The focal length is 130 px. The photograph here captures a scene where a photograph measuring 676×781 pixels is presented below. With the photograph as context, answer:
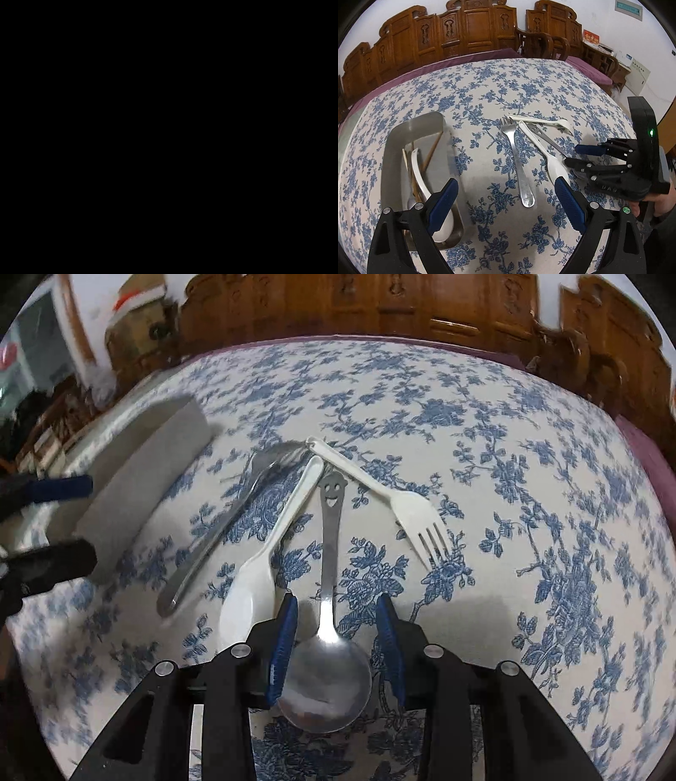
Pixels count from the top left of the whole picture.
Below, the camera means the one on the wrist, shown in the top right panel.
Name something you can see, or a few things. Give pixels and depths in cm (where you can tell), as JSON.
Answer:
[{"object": "white wall", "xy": [601, 19]}, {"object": "large table", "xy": [528, 80], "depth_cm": 37.5}, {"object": "metal tray", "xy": [391, 152]}]

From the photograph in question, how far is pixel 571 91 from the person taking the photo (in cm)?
35.8

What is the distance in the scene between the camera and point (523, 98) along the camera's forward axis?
0.311 m

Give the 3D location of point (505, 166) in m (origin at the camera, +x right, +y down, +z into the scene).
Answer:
(-0.003, 0.037, 0.204)

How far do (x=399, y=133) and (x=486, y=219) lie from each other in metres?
0.217

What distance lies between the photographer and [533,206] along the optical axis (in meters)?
0.168

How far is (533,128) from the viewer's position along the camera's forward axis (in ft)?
0.826

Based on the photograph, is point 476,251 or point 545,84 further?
point 545,84

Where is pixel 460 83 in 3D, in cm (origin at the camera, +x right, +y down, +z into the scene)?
(-14.3, -18.6, 35.4)

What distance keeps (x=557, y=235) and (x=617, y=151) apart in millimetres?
157

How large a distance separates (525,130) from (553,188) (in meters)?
0.119

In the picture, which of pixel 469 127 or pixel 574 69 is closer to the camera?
pixel 469 127

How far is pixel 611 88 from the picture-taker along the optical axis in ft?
2.763

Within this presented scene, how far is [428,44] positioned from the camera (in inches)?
28.01

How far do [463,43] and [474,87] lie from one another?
0.884m

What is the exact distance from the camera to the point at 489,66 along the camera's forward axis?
0.439 m

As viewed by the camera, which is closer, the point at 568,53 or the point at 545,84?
the point at 545,84

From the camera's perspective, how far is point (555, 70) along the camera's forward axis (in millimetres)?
458
